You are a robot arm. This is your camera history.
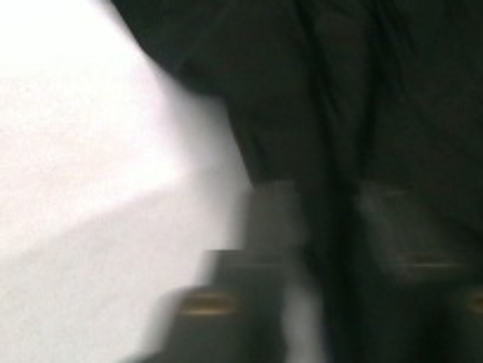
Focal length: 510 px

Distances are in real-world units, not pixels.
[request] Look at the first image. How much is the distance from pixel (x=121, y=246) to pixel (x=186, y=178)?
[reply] 2.3 cm.
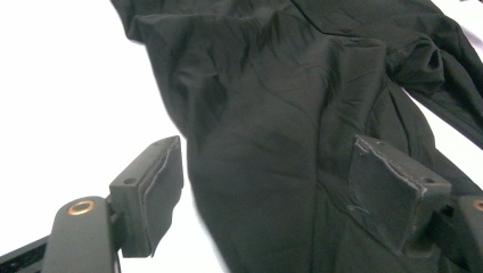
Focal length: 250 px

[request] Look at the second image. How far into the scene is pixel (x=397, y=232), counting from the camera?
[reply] 7.2 cm.
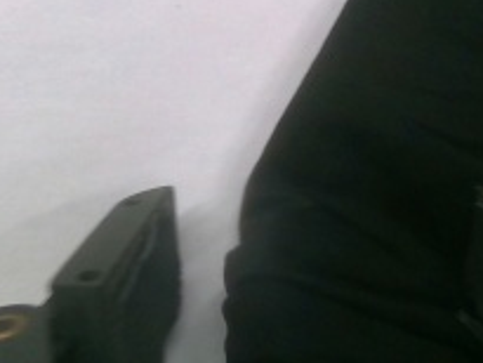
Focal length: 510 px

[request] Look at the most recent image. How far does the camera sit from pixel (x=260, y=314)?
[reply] 9.1 cm.
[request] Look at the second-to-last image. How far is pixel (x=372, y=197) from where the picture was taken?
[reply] 8.3 cm.
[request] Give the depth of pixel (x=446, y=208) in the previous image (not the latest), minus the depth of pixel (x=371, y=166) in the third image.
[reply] -3.9 cm.
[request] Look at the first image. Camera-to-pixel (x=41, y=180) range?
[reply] 11.6 cm.
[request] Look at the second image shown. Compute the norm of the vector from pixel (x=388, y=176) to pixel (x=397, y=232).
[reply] 1.6 cm.
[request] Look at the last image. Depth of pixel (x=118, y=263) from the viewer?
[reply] 6.9 cm.
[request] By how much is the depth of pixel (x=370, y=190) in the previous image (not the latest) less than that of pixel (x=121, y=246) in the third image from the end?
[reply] 2.9 cm.
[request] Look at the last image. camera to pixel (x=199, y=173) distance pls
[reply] 11.7 cm.
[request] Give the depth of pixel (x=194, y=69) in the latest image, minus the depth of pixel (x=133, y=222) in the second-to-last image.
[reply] 6.0 cm.
